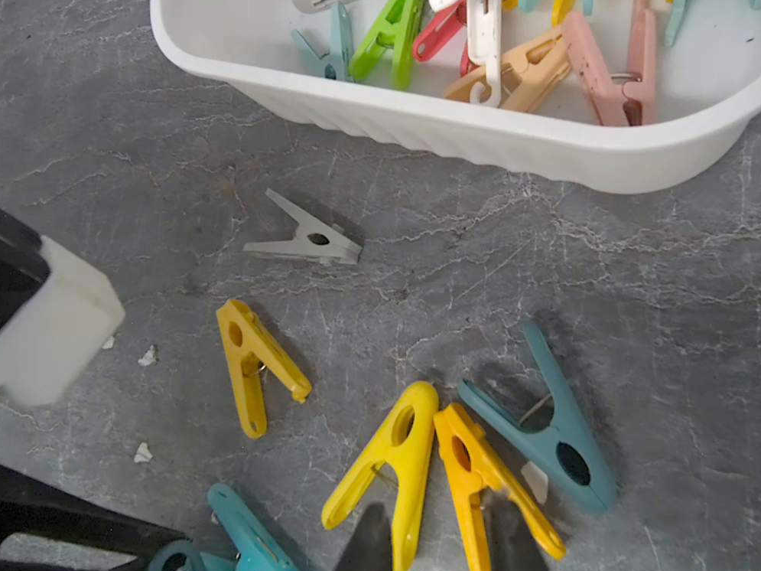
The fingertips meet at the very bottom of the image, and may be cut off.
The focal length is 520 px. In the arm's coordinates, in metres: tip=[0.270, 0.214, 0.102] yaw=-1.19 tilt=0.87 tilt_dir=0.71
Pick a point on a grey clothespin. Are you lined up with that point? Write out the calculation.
Grey clothespin: at (309, 243)
Going straight down, the gripper lands at: (528, 497)
Offset right in the image ≈ -0.087 m
Offset up in the image ≈ 0.091 m
Image right, in the arm's axes = (cos(yaw), sin(yaw)) = (cos(-1.19), sin(-1.19)) = (0.372, -0.928)
Image up, in the arm's axes = (-sin(yaw), cos(yaw)) = (0.928, 0.372)
Move = offset right · image right + offset up · image up = -0.087 · (0.372, -0.928) + 0.091 · (0.928, 0.372) = (0.052, 0.115) m
Target = tip + move = (0.270, 0.214) + (0.052, 0.115) = (0.322, 0.329) m
Distance to move = √(0.052² + 0.115²) = 0.126 m
Lined up (within 0.02 m)? 0.126 ≥ 0.02, so no
